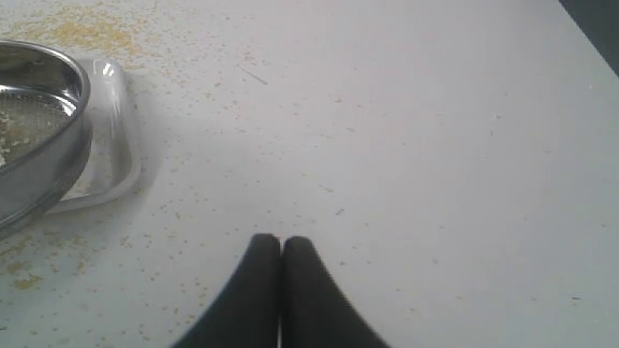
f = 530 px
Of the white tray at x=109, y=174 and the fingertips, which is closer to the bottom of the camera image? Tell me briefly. The fingertips are closer to the bottom edge than the white tray at x=109, y=174.
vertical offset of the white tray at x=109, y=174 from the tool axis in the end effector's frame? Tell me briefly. The gripper should go 8.9 cm down.
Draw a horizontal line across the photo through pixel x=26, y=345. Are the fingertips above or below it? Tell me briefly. The fingertips appear above pixel x=26, y=345 in the photo.
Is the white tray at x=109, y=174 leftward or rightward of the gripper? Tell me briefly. left
